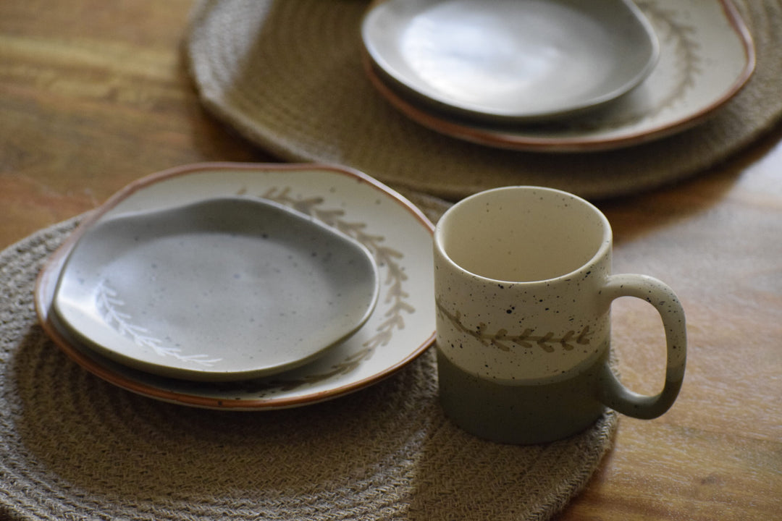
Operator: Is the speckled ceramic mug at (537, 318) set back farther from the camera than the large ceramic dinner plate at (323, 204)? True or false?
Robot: False
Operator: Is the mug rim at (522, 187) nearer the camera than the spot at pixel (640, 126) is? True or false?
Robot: True
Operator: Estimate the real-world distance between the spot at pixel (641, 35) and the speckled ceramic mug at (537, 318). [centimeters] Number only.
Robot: 33.4
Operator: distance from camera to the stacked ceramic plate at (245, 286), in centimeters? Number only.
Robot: 66.8
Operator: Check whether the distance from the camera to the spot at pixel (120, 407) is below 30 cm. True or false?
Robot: False
